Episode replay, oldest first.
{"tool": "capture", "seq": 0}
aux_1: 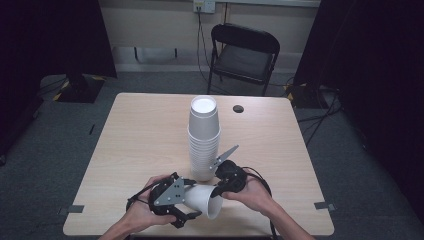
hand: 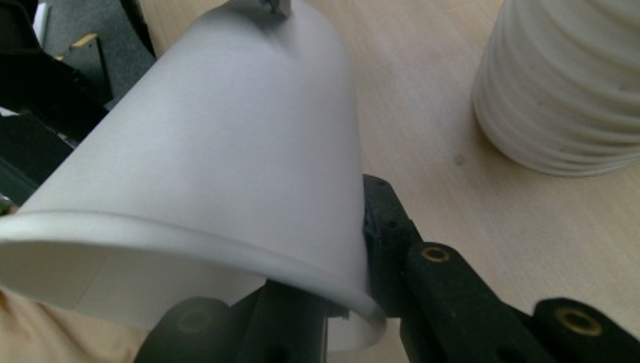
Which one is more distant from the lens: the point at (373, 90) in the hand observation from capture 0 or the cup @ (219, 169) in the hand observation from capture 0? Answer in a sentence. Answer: Checking the point at (373, 90) in the hand observation from capture 0 against the cup @ (219, 169) in the hand observation from capture 0, the farther from the camera turns out to be the point at (373, 90) in the hand observation from capture 0.
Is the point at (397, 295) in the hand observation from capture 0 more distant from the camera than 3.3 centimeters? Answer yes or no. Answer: yes
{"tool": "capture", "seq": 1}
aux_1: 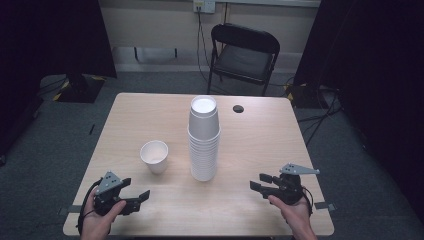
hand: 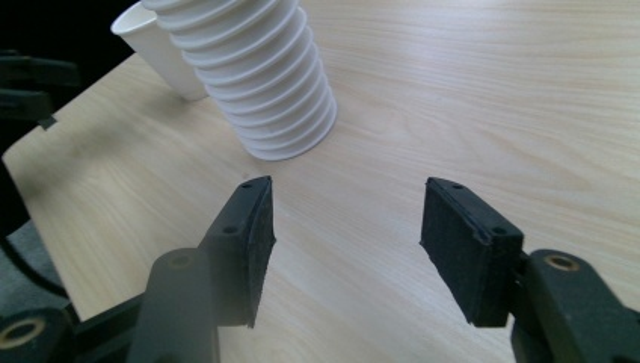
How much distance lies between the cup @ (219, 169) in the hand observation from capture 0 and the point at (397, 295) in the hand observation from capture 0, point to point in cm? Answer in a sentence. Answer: Between the cup @ (219, 169) in the hand observation from capture 0 and the point at (397, 295) in the hand observation from capture 0, the distance is 5.0 centimeters.
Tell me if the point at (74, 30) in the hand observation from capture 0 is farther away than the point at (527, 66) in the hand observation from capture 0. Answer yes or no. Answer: yes
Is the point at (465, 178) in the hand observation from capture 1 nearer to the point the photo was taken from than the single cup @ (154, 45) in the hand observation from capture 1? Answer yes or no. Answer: yes
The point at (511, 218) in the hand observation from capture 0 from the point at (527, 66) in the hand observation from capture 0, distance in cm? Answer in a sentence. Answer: The real-world distance between the point at (511, 218) in the hand observation from capture 0 and the point at (527, 66) in the hand observation from capture 0 is approximately 8.1 centimeters.
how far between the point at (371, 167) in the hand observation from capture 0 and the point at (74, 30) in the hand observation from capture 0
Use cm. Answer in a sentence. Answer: The distance from the point at (371, 167) in the hand observation from capture 0 to the point at (74, 30) in the hand observation from capture 0 is 168.2 centimeters.
